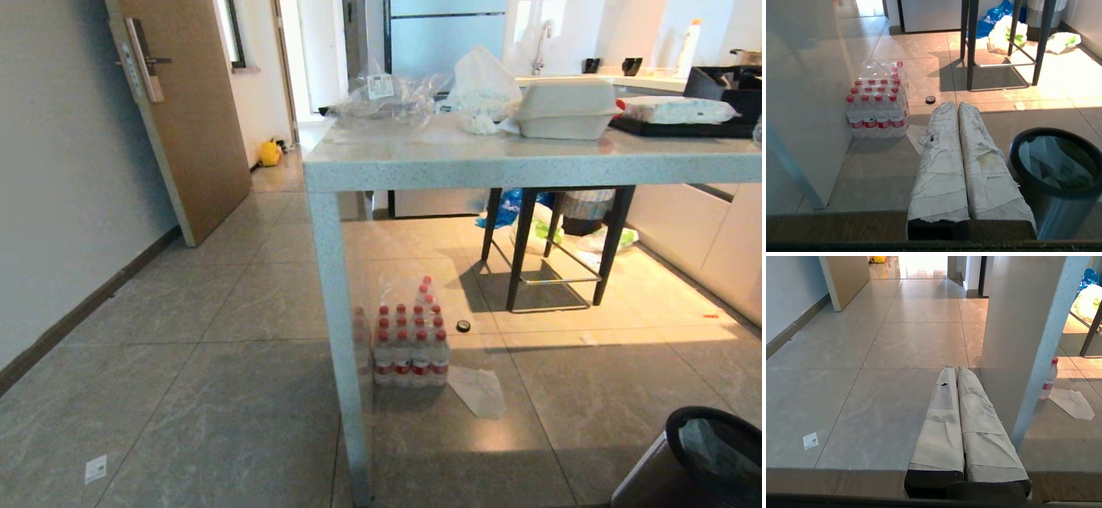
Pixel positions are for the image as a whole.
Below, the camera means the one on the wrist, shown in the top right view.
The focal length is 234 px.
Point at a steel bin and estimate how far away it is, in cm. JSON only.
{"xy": [1060, 205], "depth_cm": 47.7}
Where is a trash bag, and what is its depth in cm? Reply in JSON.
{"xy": [1045, 166], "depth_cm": 63.9}
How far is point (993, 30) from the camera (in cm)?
187.2
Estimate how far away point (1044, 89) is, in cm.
135.0
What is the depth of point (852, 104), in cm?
99.1
